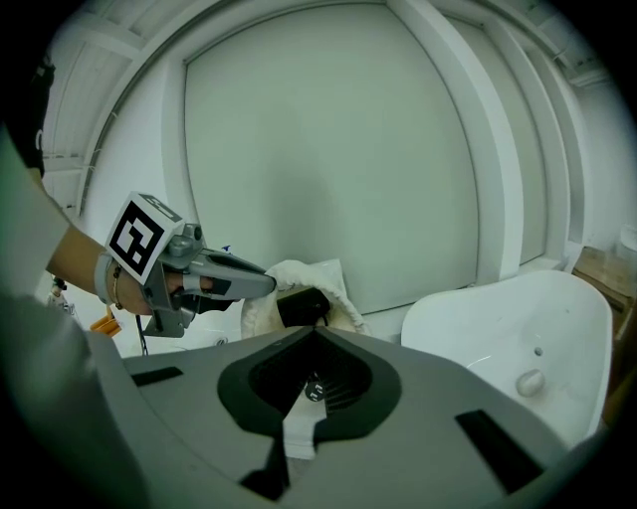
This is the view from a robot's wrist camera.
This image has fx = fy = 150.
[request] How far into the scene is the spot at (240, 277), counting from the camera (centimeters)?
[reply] 16.2
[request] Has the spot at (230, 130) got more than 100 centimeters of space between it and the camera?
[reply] no
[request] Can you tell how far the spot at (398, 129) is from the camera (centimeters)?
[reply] 52.2
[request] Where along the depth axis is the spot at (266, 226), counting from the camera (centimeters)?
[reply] 71.2
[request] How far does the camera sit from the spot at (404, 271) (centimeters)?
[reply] 69.9
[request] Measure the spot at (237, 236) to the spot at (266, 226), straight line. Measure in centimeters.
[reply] 18.5
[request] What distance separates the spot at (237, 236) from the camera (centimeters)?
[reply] 74.5
